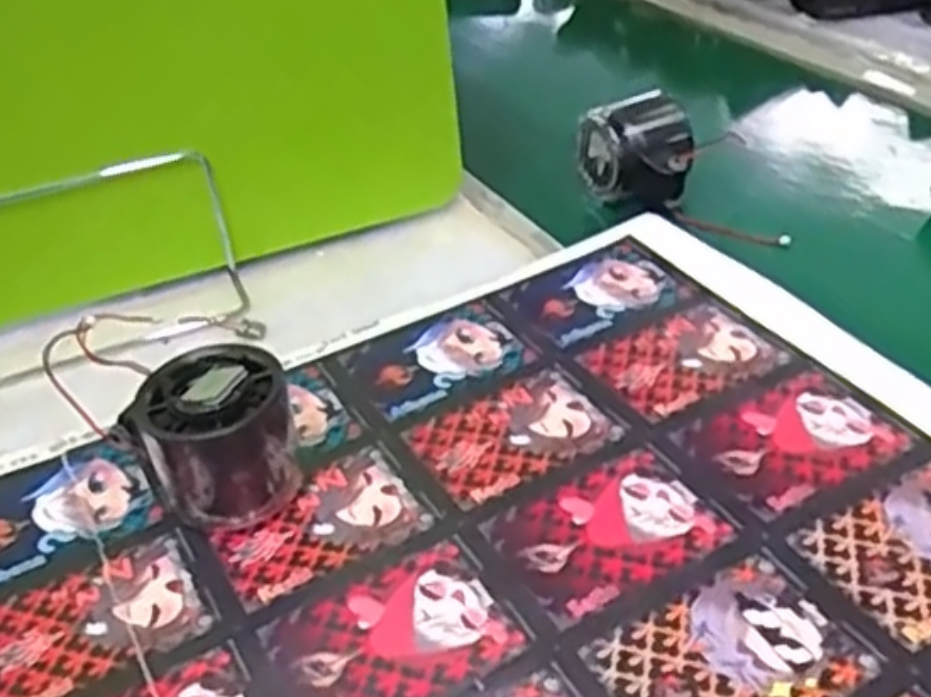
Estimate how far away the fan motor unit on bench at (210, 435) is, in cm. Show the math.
Endpoints: (211, 344), (210, 528)
Real size ~ 7.5 cm
Size in pixels = sqrt((211 - 210)**2 + (528 - 344)**2) = 184 px
Focal length ~ 1020 px
Depth = focal length * real size / size in pixels = 1020 * 7.5 / 184 = 41.6 cm
